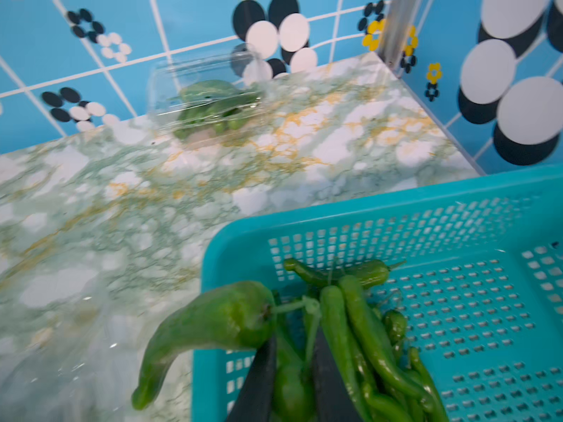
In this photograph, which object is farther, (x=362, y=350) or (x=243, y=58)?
(x=243, y=58)

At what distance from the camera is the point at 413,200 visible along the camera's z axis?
0.634 ft

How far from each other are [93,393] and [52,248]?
0.178m

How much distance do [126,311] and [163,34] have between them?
0.367 meters

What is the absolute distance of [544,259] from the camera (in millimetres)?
245

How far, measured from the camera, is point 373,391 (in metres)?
0.168

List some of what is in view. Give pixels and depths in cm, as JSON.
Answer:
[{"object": "basket", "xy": [372, 215], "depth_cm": 19.7}]

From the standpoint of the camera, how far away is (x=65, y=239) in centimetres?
31.2

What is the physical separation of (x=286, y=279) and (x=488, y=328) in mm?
208

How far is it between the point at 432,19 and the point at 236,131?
384mm

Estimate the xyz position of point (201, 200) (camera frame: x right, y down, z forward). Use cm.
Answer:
(-11.0, -1.5, 32.9)

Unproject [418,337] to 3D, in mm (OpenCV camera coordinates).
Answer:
(137, 117, 237)

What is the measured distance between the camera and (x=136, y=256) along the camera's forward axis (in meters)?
0.297

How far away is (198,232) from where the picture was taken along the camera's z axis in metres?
0.307

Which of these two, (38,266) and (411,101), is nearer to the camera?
(38,266)

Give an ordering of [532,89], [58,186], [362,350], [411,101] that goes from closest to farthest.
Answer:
[362,350] → [532,89] → [58,186] → [411,101]

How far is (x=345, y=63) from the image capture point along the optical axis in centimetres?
45.5

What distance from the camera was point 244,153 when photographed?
1.193 feet
